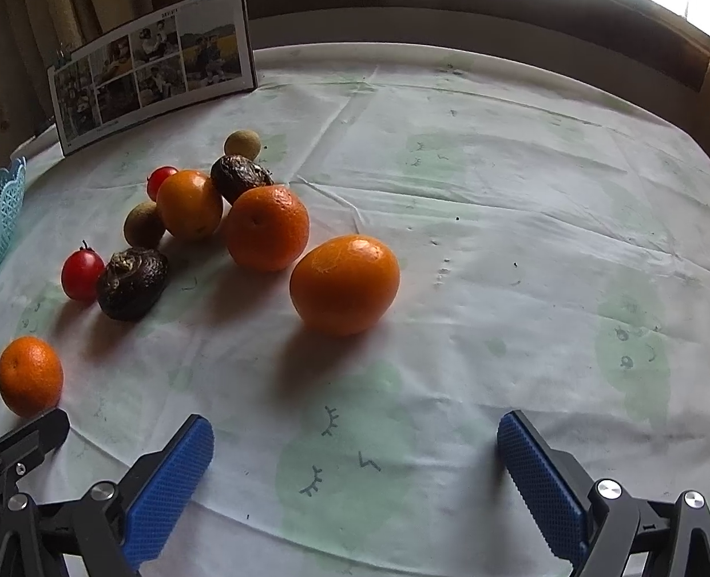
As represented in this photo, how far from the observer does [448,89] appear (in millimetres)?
303

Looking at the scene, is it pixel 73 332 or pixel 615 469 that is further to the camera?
pixel 73 332

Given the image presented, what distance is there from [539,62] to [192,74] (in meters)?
0.596

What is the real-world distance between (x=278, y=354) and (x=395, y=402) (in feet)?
0.162

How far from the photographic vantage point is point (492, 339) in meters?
0.131

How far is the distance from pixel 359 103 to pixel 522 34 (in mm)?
491

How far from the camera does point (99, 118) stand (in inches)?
12.88

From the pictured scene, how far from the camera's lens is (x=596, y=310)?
0.447ft

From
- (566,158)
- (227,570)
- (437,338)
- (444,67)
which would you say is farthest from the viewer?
(444,67)

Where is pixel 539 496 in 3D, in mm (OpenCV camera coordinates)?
(49, 54, 71)

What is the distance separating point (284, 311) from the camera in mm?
148

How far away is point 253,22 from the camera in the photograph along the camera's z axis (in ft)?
1.942

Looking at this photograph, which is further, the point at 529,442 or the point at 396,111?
the point at 396,111

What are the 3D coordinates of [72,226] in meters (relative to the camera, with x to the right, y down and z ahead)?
(-0.232, -0.057, 0.218)

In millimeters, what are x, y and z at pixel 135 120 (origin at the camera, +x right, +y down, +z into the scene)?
(-272, -216, 341)

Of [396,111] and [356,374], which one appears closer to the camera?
[356,374]

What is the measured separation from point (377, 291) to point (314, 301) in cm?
2.2

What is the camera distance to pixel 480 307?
141 millimetres

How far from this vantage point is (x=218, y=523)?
3.70 inches

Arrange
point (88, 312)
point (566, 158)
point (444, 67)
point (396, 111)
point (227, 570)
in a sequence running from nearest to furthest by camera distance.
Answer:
1. point (227, 570)
2. point (88, 312)
3. point (566, 158)
4. point (396, 111)
5. point (444, 67)

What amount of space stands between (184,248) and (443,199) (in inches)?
5.80

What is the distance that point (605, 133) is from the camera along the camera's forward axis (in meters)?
0.256

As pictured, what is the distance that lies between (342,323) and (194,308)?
0.076m
